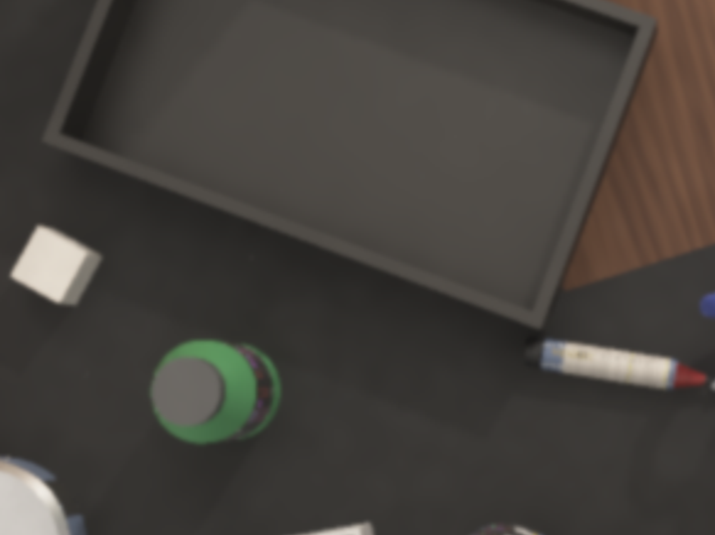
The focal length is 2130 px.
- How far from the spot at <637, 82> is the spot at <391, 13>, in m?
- 0.125m.
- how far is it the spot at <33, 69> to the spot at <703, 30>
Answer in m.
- 0.328m.
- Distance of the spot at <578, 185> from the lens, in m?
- 1.013m.
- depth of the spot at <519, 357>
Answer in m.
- 1.015m.
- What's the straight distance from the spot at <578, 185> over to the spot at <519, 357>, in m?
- 0.087m.
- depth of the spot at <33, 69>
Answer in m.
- 1.060m.
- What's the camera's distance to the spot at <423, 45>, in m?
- 1.028m.
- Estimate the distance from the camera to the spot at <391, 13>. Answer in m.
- 1.031m.
